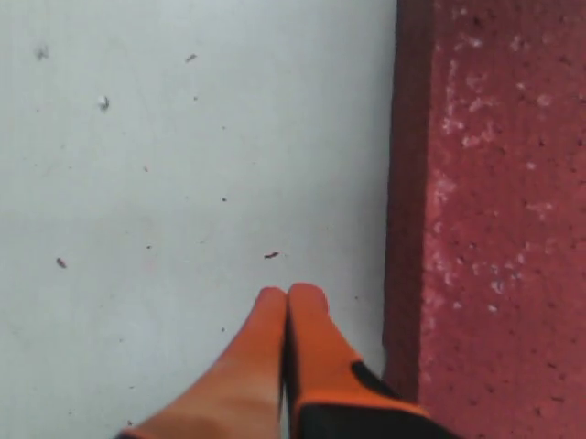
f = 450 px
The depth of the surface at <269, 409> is 6.5cm.
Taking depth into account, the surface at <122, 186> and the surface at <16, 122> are 4.7cm apart.
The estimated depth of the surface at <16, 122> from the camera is 17.2cm.
